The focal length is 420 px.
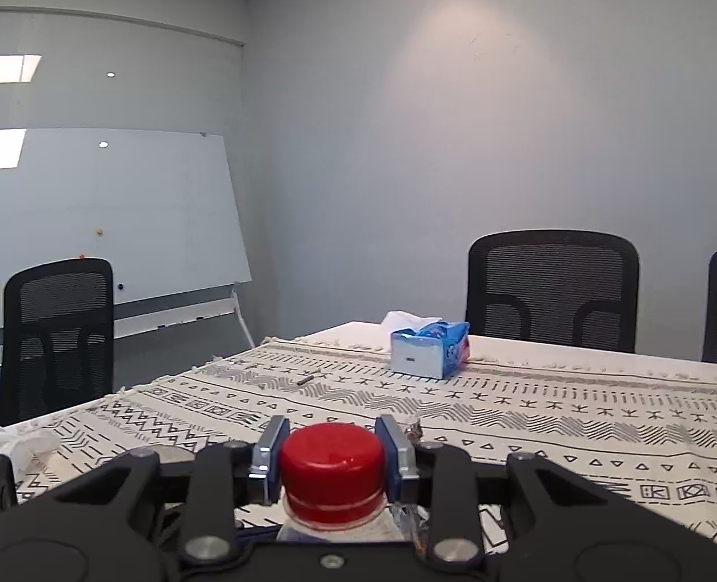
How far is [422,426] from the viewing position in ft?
1.727

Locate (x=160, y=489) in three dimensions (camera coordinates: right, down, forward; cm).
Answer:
(-4.4, 4.3, 7.9)

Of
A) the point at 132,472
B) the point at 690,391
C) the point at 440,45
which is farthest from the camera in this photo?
the point at 440,45

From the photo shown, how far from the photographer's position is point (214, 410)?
0.596 metres

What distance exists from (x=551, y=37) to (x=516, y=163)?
0.633 metres

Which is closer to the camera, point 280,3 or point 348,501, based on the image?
point 348,501

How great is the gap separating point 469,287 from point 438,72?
1273mm

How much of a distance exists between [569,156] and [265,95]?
73.63 inches

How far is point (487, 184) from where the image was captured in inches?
69.49

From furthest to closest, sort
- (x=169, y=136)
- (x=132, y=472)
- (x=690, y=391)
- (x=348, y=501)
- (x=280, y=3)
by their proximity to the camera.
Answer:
(x=280, y=3)
(x=169, y=136)
(x=690, y=391)
(x=348, y=501)
(x=132, y=472)

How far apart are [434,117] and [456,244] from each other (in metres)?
0.613

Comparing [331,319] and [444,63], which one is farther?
[331,319]

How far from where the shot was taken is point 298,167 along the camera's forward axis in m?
2.368

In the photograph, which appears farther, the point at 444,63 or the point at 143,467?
the point at 444,63

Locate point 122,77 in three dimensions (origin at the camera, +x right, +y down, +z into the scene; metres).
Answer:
(-1.330, -1.273, 1.961)

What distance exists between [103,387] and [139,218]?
1.315 m

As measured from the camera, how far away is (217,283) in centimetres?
225.9

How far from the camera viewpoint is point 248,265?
8.013 feet

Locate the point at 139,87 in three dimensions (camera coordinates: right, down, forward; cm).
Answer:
(-125.0, -122.1, 204.3)

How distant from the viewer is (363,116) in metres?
2.098

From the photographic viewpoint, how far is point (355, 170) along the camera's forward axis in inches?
84.69

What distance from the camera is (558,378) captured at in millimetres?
664

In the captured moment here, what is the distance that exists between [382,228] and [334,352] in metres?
1.280
